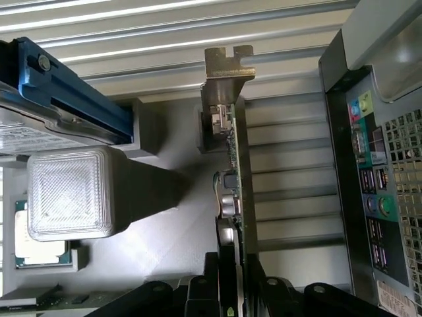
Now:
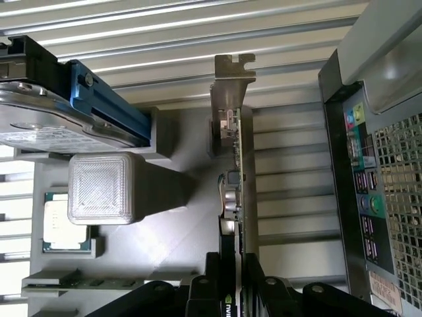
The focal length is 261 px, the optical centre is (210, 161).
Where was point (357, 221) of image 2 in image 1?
[362, 224]
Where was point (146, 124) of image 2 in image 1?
[127, 118]
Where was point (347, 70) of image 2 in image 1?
[352, 54]
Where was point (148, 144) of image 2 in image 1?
[130, 141]
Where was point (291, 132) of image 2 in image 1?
[289, 126]
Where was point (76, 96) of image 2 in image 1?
[26, 82]
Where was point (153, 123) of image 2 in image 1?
[136, 117]
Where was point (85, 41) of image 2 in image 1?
[60, 28]
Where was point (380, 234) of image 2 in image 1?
[391, 239]
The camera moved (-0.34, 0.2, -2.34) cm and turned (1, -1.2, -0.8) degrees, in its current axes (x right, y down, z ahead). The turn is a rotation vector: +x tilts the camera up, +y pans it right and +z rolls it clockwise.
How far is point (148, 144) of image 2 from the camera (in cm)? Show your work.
Same point in image 1: (130, 141)
Lens distortion: small
With the camera's turn undone = (130, 141) rotated by (-1, 1.2, 0.8) degrees = (136, 145)
Disparity in x = 136 − 148 = -12 px
Pixels from centre = 136 − 210 = -74 px
Depth = (focal length × move right − pixels from centre × move ahead) / disparity = (261 × (-0.34) − (-74) × (-2.34)) / (-12) = (-88.74 − 173.16) / (-12) = -261.9 / (-12) = 21.8 cm
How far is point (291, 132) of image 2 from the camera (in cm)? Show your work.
Same point in image 1: (289, 126)
Lens distortion: small
With the camera's turn undone = (289, 126) rotated by (-1, 1.2, 0.8) degrees = (295, 132)
Disparity in x = 295 − 291 = 4 px, too small to triangulate
Depth by eye ≈ 24.2 cm
